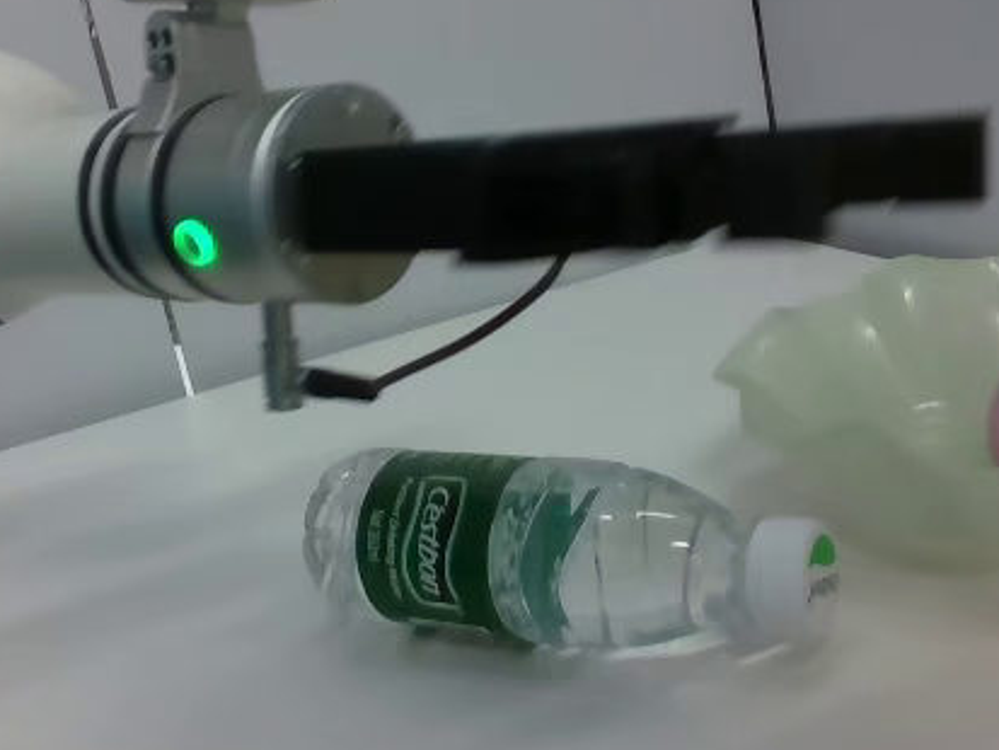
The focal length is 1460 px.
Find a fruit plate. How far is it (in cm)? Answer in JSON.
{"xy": [869, 381], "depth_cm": 57.6}
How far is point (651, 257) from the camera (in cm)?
95.4
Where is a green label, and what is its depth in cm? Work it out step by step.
Location: (429, 506)
Edge pixels: (433, 623), (444, 454)
Span in pixels = √((444 - 433)² + (623 - 454)²) = 169 px
True span ≈ 5.6 cm
Distance from the camera = focal length · true span / span in pixels = 1460 · 5.6 / 169 = 48.4 cm
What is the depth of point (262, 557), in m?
0.606
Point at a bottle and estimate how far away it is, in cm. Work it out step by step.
Location: (564, 555)
Edge pixels: (567, 649), (576, 461)
Span in pixels = √((576 - 567)² + (649 - 461)²) = 188 px
True span ≈ 5.9 cm
Distance from the camera = focal length · true span / span in pixels = 1460 · 5.9 / 188 = 45.8 cm
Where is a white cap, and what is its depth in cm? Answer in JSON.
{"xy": [789, 562], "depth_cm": 41.6}
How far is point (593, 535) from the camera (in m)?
0.444
